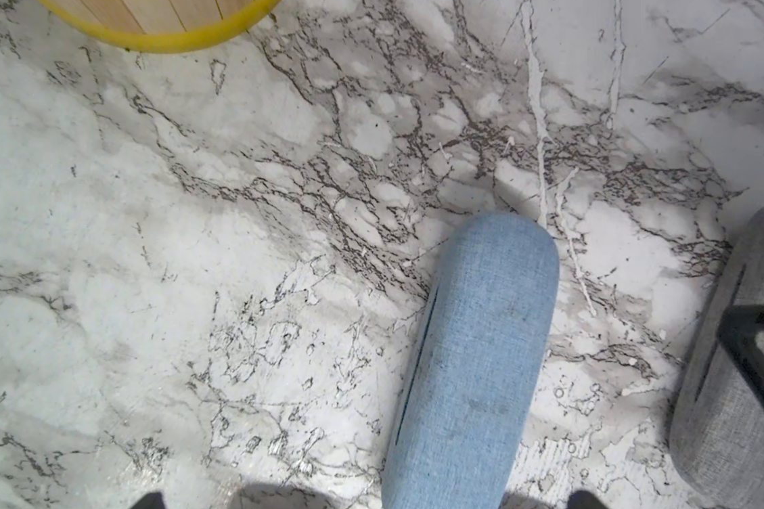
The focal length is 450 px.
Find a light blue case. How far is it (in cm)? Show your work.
Position in the image: (480, 347)
Endpoints: (411, 365), (531, 399)
Span in the image = sqrt((531 - 411)**2 + (399 - 365)**2) = 125 px
Actual span ~ 6.0 cm
Depth = focal length * actual span / span in the image = 450 * 6.0 / 125 = 21.6 cm
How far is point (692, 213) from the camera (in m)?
0.260
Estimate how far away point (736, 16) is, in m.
0.261
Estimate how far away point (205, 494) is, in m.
0.230
